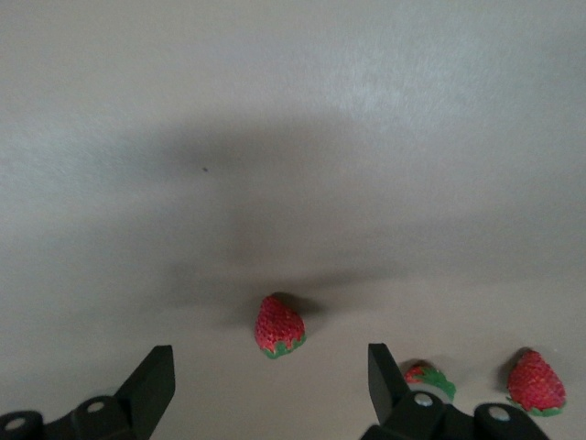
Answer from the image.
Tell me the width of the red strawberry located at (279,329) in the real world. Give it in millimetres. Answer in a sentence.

For the red strawberry located at (279,329), the width is 32 millimetres.

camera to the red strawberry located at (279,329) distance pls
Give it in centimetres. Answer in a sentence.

The red strawberry located at (279,329) appears at a camera distance of 21.4 centimetres.

